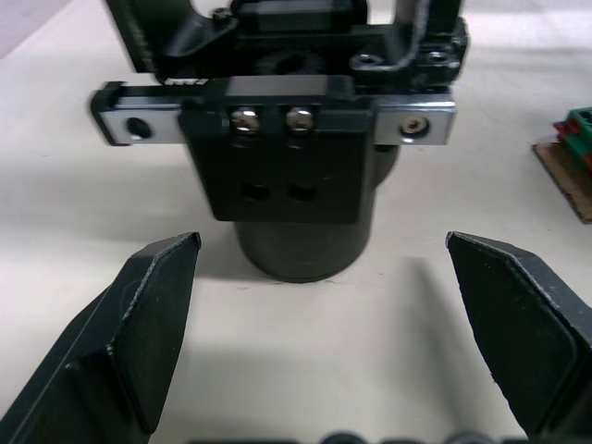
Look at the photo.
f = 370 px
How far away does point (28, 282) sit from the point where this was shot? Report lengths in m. Roughly 0.12 m
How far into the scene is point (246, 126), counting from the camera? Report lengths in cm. Roughly 6 cm
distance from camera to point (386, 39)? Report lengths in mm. Roughly 77 mm
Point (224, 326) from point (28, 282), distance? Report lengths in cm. Roughly 7 cm
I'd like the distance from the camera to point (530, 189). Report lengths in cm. Roughly 13 cm
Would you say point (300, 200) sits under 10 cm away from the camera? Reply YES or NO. YES
